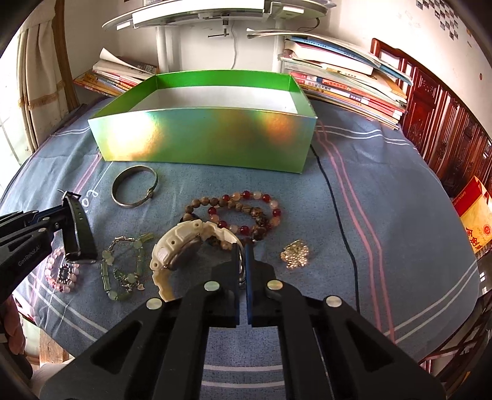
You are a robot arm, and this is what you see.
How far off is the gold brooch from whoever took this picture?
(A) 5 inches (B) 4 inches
A
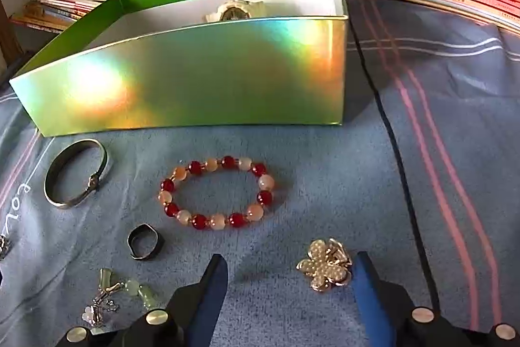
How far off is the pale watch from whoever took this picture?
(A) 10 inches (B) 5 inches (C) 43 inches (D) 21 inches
A
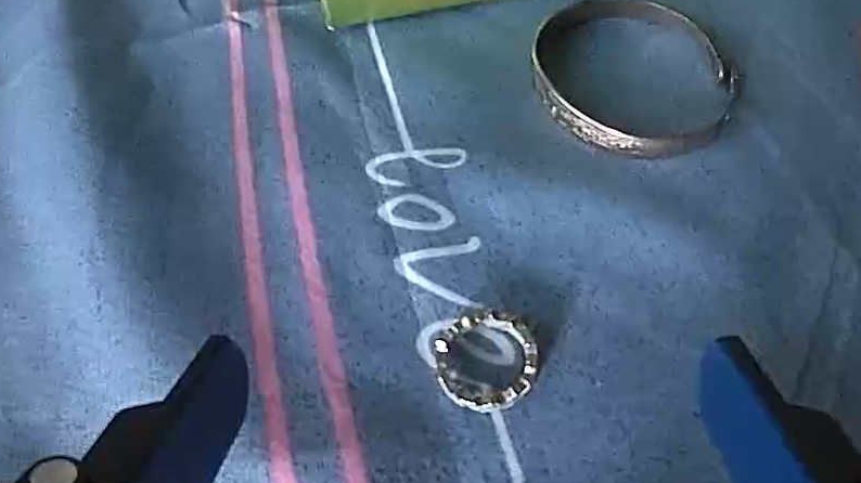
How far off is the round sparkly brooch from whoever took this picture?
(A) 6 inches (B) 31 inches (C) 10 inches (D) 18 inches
A
